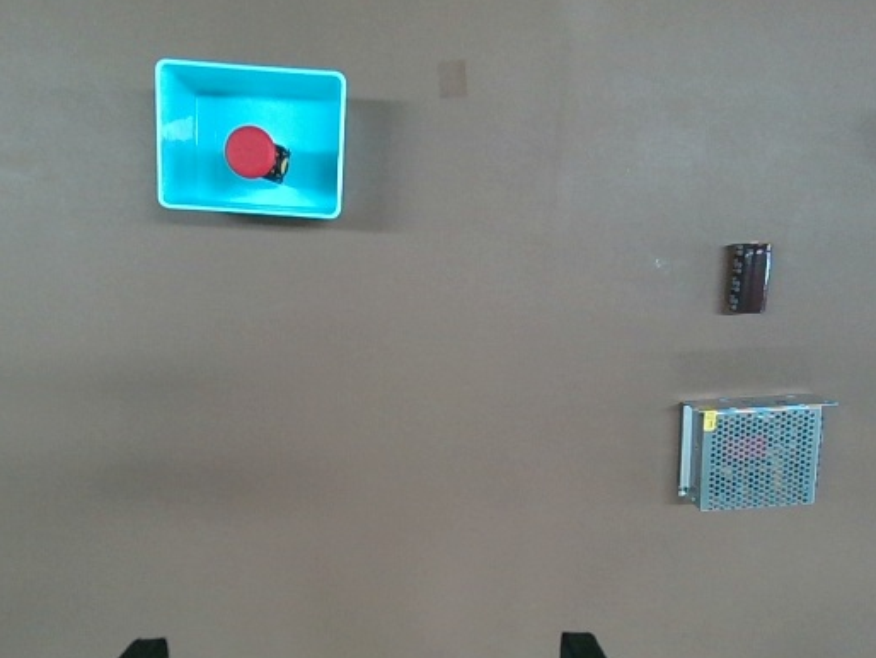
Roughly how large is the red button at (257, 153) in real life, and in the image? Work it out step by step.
Actual size ≈ 3.8 cm
Edge pixels: (257, 126), (257, 179)
Apparent size = 179 − 126 = 53 px
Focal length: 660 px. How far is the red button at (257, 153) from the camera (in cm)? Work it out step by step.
Distance from the camera = focal length × actual size ÷ apparent size = 660 × 3.8 ÷ 53 = 47.3 cm
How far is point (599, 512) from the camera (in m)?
0.656
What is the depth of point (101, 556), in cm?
65.9
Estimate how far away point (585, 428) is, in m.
0.635
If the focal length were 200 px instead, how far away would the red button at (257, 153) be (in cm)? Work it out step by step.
Distance from the camera = focal length × actual size ÷ apparent size = 200 × 3.8 ÷ 53 = 14.3 cm
